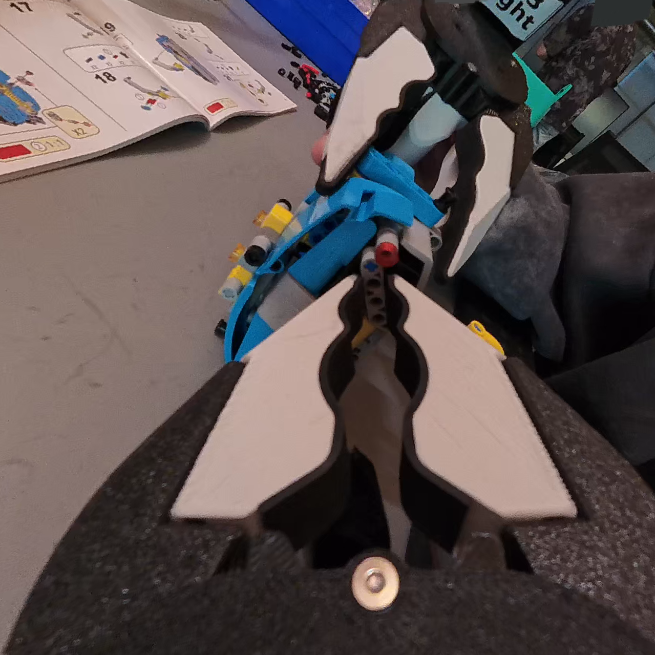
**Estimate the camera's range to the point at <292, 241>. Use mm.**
approx. 148 millimetres

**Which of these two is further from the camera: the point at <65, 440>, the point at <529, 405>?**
the point at <65, 440>

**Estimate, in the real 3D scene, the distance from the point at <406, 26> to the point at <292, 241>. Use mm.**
approx. 124 millimetres

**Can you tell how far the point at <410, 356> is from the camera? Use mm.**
approx. 99 millimetres

